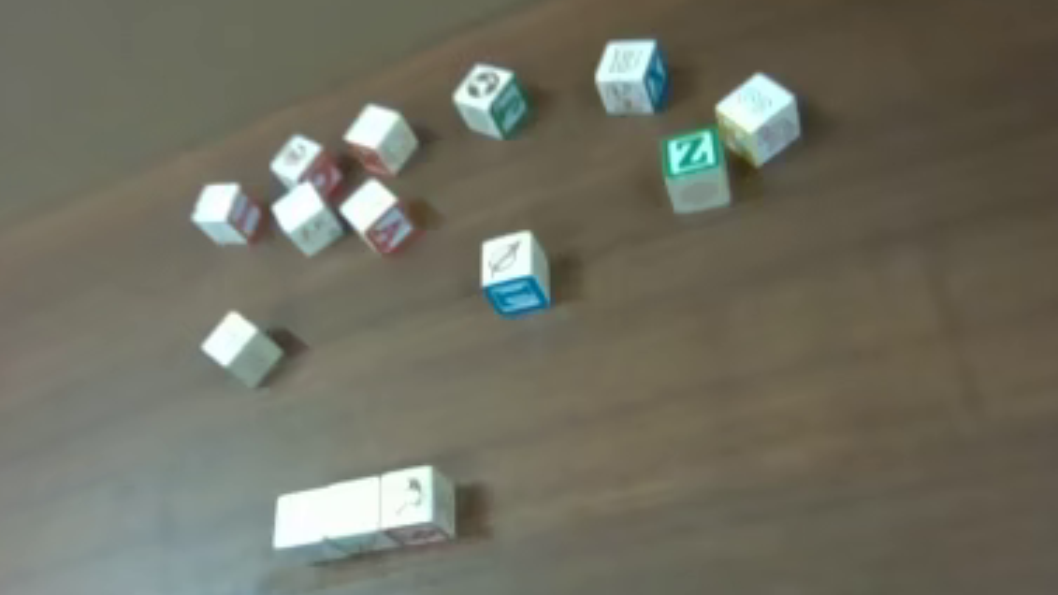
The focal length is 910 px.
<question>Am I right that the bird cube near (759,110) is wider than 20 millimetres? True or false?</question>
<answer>True.</answer>
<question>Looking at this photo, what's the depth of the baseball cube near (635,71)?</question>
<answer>Roughly 525 millimetres.</answer>
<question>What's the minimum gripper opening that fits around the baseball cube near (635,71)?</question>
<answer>Roughly 42 millimetres.</answer>
